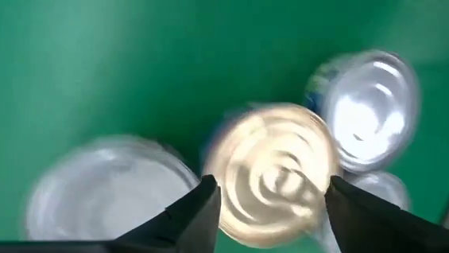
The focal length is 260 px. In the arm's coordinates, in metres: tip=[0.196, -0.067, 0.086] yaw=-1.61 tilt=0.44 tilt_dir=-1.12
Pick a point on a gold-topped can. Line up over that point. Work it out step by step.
Gold-topped can: at (269, 172)
Where the gripper would land: (254, 179)
Offset right in the picture ≈ 0.008 m
Offset up in the picture ≈ 0.003 m
Picture right, in the arm's axes = (cos(yaw), sin(yaw)) = (cos(-1.61), sin(-1.61)) = (-0.039, -0.999)
Picture up, in the arm's axes = (-sin(yaw), cos(yaw)) = (0.999, -0.039)
Move = offset right * picture right + offset up * picture up = 0.008 * (-0.039, -0.999) + 0.003 * (0.999, -0.039) = (0.003, -0.008) m
Goal = tip + move = (0.196, -0.067) + (0.003, -0.008) = (0.199, -0.075) m
Distance to move = sqrt(0.003^2 + (-0.008)^2) = 0.009 m
Lined up before the move (within 0.02 m)? 0.009 < 0.02, so yes
